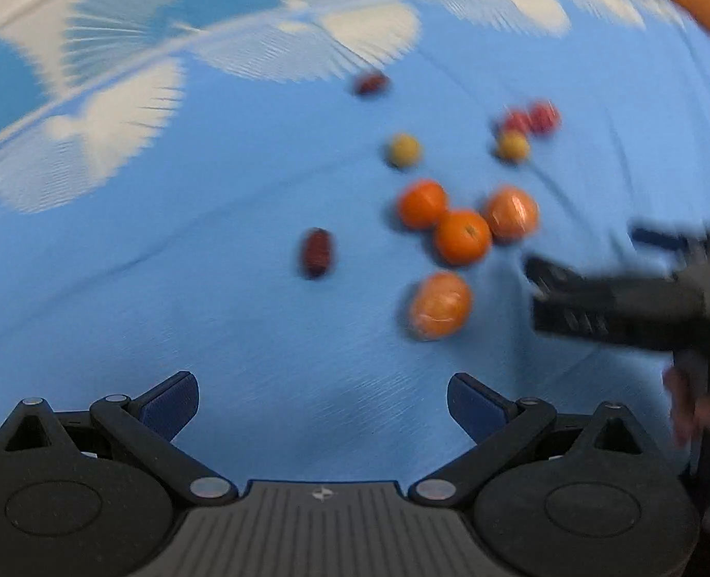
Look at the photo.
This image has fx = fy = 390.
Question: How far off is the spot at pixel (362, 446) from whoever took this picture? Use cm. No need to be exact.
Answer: 20 cm

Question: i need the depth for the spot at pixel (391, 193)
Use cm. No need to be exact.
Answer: 27 cm

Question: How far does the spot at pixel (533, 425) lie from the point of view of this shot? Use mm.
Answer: 83 mm

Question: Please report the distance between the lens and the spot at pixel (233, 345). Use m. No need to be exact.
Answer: 0.23 m

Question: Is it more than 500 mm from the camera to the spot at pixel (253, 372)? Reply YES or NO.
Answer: NO

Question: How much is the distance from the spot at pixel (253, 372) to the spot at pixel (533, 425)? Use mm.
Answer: 175 mm

